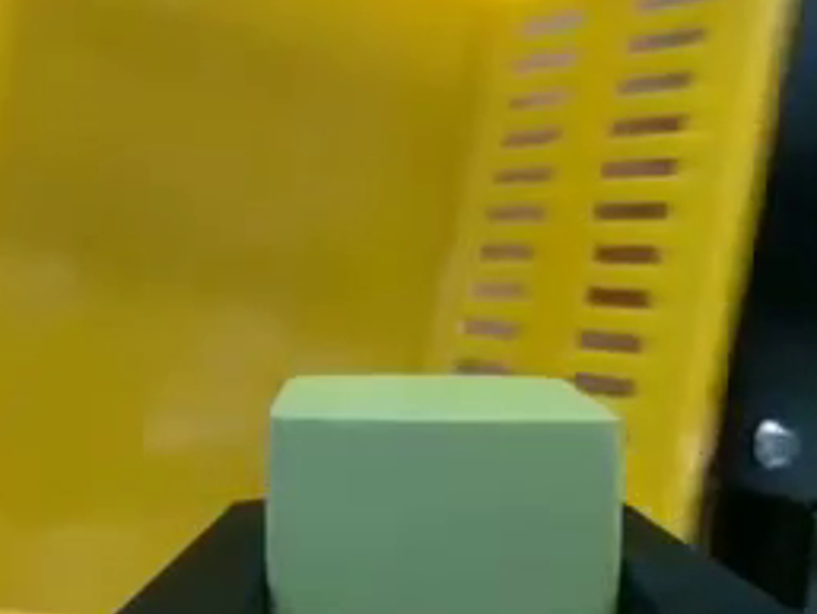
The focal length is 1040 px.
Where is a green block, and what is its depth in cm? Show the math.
Location: (440, 475)
Endpoints: (268, 572), (615, 572)
Size in pixels = 615 - 268 = 347 px
Physical size ≈ 2.9 cm
Depth = focal length × physical size / size in pixels = 1040 × 2.9 / 347 = 8.7 cm
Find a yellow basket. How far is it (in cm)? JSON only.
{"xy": [354, 52], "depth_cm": 18.5}
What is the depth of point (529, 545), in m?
0.09
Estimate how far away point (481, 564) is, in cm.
8.5
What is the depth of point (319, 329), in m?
0.19
